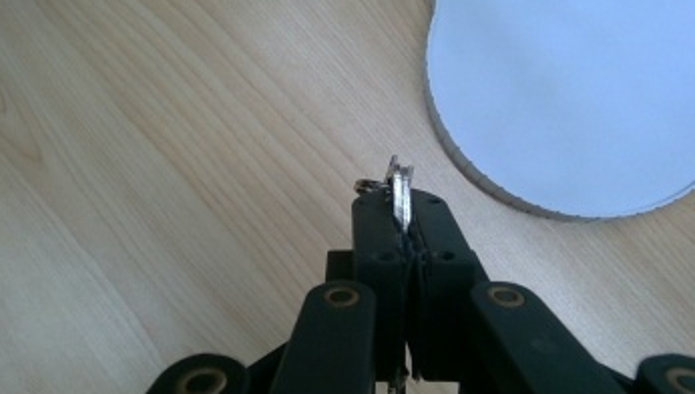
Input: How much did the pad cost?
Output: Can't tell from a photo.
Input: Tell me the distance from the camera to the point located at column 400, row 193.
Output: 100 millimetres
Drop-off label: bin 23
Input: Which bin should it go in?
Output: It should go in bin 23.
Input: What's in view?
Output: Black gripper, small shiny metal object, pale blue rounded pad, wood-grain surface.
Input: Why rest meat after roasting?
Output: Resting lets the juices settle, so less runs out when it's cut.
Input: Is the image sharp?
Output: It's a little soft and grainy, but the main shapes are clear.
